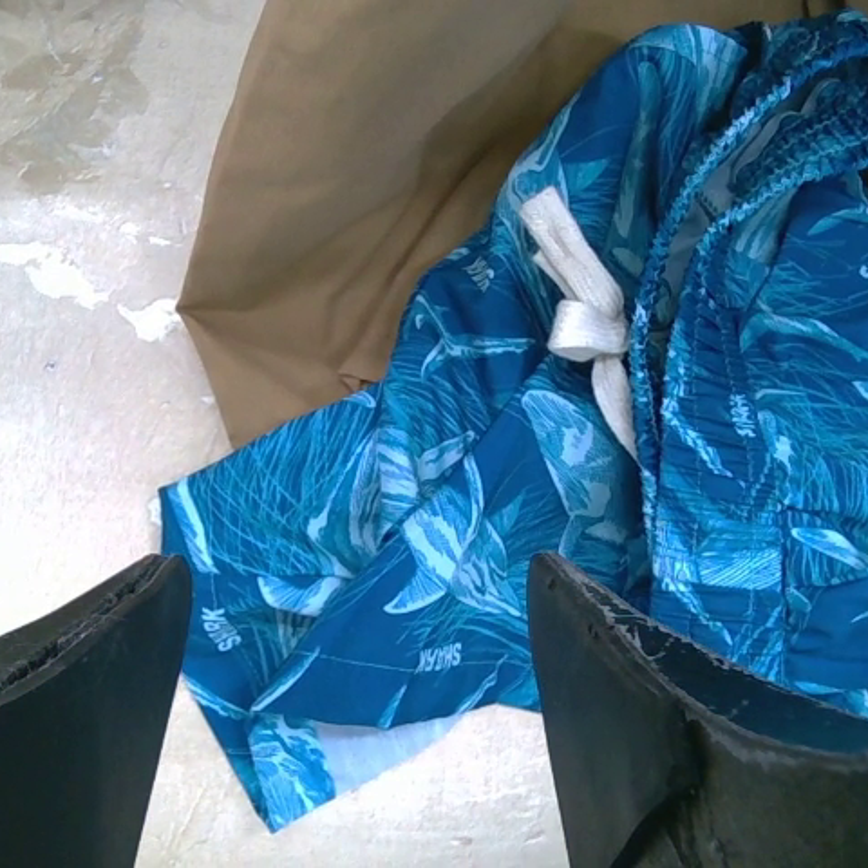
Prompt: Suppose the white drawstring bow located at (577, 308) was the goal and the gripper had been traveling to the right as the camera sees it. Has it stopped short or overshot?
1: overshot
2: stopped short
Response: 2: stopped short

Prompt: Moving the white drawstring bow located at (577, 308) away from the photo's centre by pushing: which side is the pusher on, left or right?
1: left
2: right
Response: 1: left

